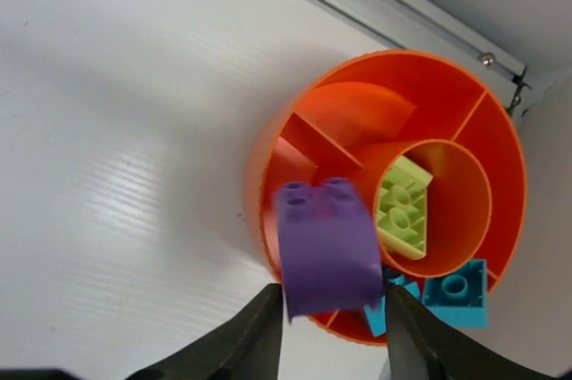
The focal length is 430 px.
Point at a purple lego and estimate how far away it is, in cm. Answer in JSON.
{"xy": [327, 235], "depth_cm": 13.7}
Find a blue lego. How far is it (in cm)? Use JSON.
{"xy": [456, 296], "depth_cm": 21.4}
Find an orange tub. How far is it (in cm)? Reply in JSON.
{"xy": [388, 105], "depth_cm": 27.6}
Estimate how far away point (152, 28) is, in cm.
24.7
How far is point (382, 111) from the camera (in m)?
0.28
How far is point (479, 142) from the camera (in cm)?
24.9
